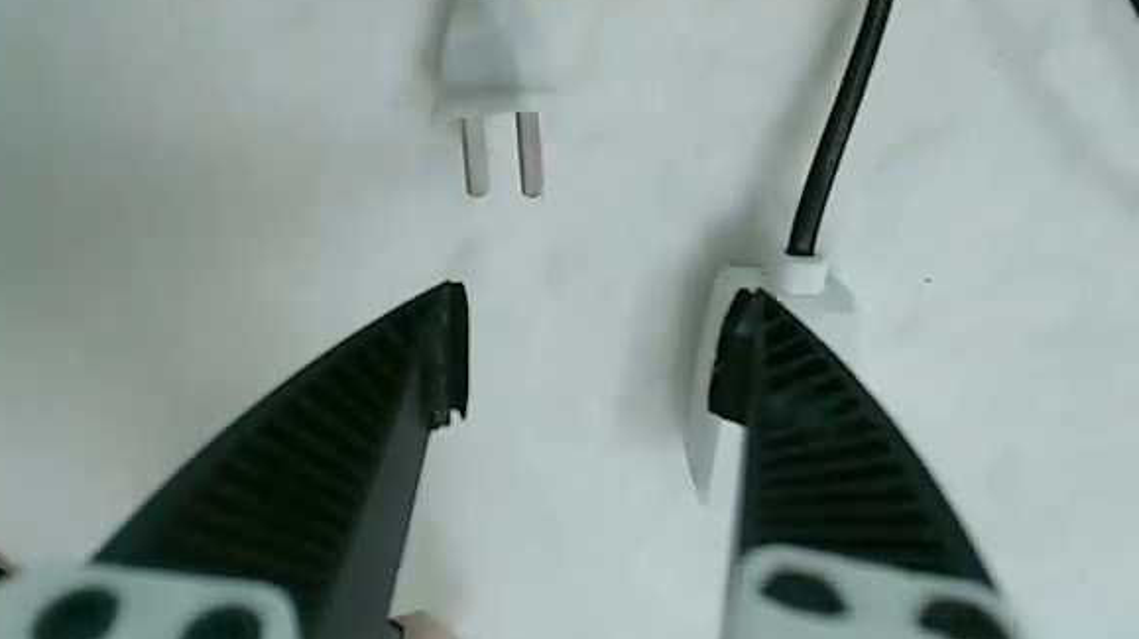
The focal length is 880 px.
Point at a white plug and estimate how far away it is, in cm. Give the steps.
Pixel: (494, 73)
Edges: (442, 48), (543, 54)
Apparent size = sqrt((543 - 442)**2 + (54 - 48)**2) = 101 px
True size ~ 1.9 cm
Depth = focal length * true size / apparent size = 880 * 1.9 / 101 = 16.6 cm
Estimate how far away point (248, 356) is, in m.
0.198
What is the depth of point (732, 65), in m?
0.171
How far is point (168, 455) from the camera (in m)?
0.209
